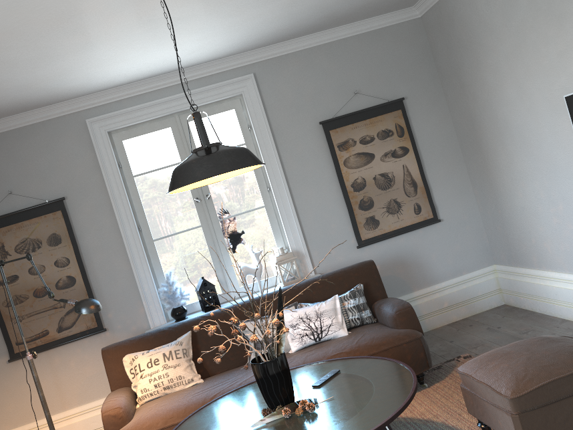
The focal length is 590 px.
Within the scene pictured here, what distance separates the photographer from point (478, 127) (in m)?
4.91

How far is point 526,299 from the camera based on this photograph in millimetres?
4927

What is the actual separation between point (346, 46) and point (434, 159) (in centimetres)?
126

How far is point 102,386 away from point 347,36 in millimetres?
3596

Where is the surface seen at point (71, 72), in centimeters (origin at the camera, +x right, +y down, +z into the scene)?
(-148, -98, 405)

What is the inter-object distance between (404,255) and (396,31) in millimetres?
1976

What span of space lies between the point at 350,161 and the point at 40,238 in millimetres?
2641

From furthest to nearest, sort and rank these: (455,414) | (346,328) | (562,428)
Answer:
(346,328), (455,414), (562,428)

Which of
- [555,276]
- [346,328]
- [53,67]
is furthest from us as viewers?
[555,276]

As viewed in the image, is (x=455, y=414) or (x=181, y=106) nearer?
(x=455, y=414)

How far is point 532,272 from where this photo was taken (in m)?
4.76

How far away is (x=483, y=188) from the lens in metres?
5.13

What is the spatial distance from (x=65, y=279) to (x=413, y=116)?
10.7 feet

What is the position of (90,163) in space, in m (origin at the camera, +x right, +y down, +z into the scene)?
(-1.60, -0.42, 4.80)

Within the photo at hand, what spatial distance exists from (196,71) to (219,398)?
2736 mm

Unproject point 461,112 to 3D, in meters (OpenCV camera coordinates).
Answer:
(1.49, -0.88, 5.11)

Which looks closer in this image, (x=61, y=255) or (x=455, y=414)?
(x=455, y=414)

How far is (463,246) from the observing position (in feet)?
17.4

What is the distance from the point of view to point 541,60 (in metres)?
3.90

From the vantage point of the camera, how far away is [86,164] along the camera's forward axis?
4802mm

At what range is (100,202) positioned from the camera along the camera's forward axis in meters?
4.81

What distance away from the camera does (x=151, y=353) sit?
13.5ft

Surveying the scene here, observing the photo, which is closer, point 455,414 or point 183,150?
point 455,414
